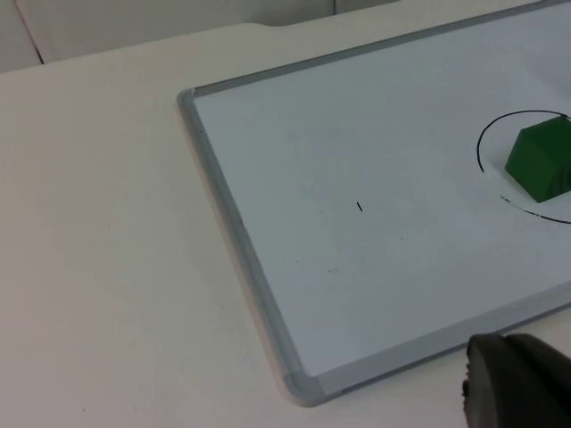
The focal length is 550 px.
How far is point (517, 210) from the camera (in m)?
0.495
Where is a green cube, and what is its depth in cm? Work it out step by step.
Position in the image: (543, 160)
Opposite edges: (537, 124), (537, 201)
Size in the image = 201 − 124 = 77 px
True size ≈ 6.9 cm
Depth = focal length × true size / size in the image = 550 × 6.9 / 77 = 49.3 cm
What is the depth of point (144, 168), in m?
0.554
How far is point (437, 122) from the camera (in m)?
0.578
